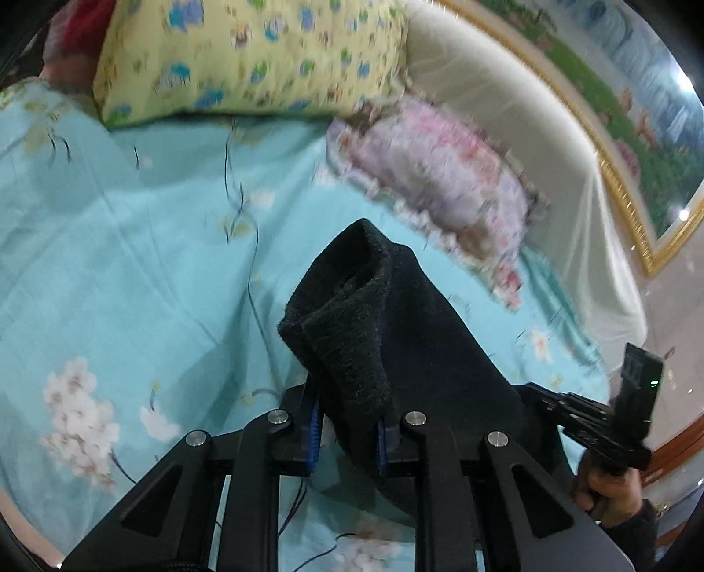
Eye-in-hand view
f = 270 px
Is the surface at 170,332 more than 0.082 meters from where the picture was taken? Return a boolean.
True
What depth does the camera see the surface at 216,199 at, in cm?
Roughly 20 centimeters.
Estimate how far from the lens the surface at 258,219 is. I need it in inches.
Roughly 8 inches.
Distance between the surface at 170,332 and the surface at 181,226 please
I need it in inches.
About 3 inches.
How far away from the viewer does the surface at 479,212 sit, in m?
That's 0.40 meters.
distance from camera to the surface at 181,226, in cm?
Its depth is about 17 centimeters.
